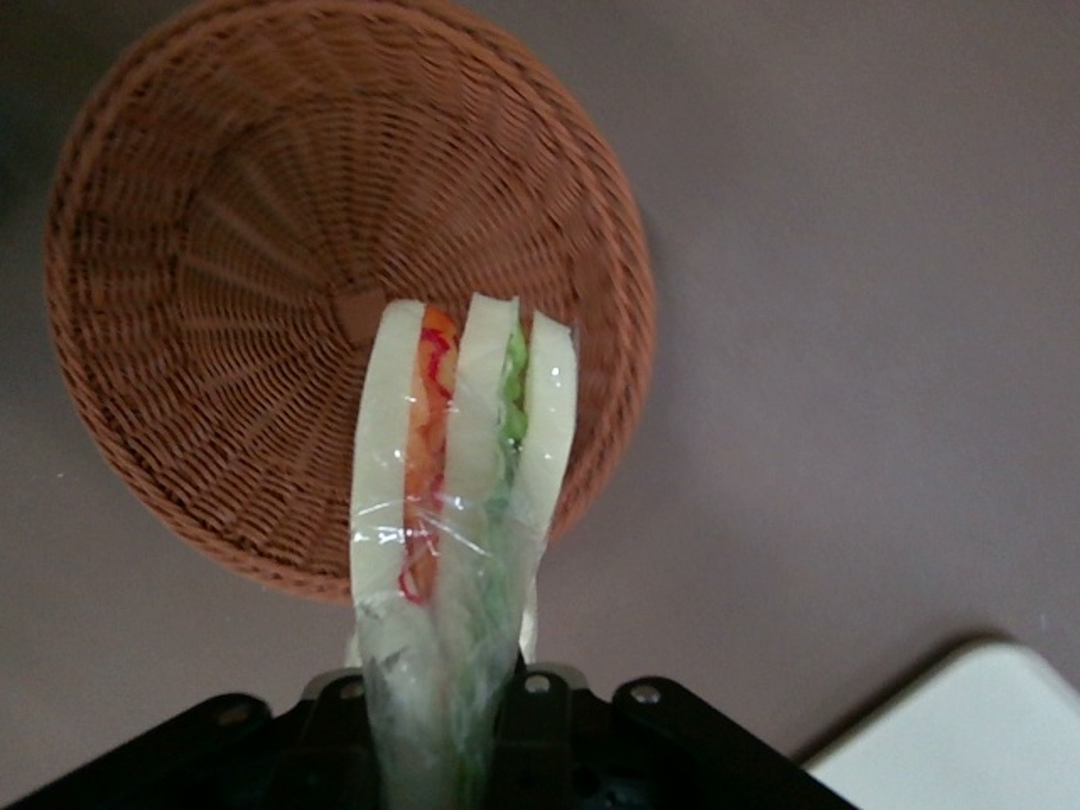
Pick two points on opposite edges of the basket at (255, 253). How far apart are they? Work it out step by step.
Actual span ≈ 28.9 cm
Opposite edges: (48, 300), (653, 300)
Apparent span = 653 − 48 = 605 px
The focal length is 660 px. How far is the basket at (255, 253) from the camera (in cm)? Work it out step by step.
Distance = focal length × actual span / apparent span = 660 × 28.9 / 605 = 31.5 cm
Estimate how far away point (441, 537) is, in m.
0.125
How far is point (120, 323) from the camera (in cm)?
33.5
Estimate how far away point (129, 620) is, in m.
0.425
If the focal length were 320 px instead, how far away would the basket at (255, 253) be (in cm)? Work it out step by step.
Distance = focal length × actual span / apparent span = 320 × 28.9 / 605 = 15.3 cm
